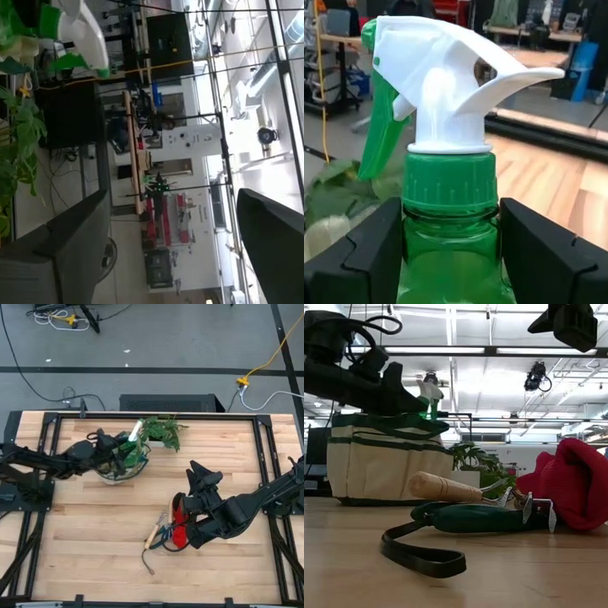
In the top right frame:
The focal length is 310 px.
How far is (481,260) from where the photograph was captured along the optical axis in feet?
0.298

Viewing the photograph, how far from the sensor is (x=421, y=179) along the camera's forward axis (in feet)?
0.299

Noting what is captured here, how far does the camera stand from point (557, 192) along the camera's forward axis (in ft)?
1.547

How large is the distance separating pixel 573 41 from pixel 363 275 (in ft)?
13.357

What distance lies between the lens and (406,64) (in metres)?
0.105

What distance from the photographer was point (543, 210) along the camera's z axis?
42.8cm

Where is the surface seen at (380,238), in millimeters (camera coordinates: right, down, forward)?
(-18, 21, 72)

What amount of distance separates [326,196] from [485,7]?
182.81 inches

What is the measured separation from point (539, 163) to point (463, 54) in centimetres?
47.5

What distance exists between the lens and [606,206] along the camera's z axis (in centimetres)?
45.2

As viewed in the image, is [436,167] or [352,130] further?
[352,130]

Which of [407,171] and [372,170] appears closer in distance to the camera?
[407,171]

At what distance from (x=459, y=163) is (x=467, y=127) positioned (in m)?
0.012

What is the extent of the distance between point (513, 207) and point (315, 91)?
9.795ft

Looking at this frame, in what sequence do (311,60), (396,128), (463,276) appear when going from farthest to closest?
(311,60), (396,128), (463,276)

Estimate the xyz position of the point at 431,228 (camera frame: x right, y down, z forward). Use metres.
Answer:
(-0.007, 0.023, 0.090)

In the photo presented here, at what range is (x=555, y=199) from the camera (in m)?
0.455

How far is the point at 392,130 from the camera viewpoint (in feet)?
0.416

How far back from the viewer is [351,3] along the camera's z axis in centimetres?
255.2

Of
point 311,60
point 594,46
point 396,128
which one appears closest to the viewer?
point 396,128

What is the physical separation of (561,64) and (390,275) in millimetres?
2162

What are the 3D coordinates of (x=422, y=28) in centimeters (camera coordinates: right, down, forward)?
(-1.2, -4.1, 10.4)

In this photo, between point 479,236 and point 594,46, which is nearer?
point 479,236
